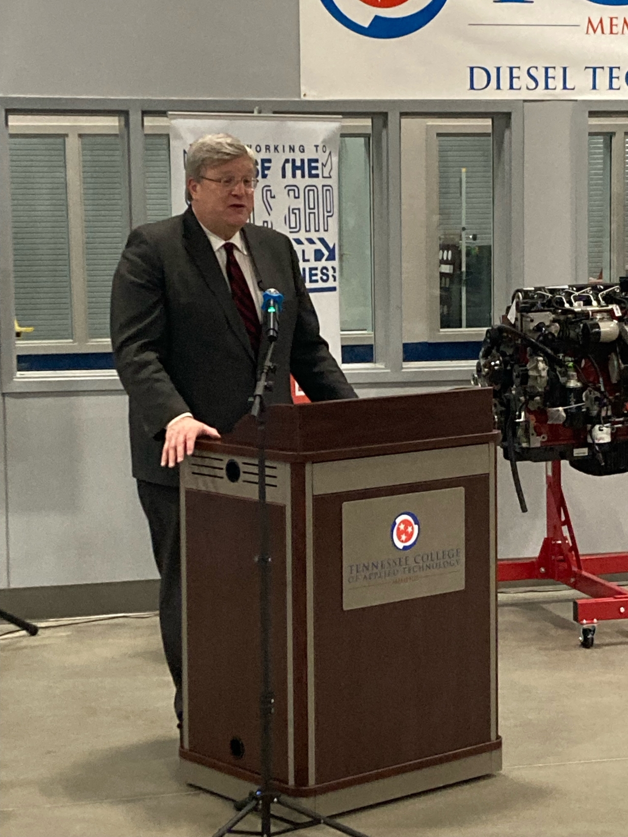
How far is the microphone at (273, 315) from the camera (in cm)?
301.4
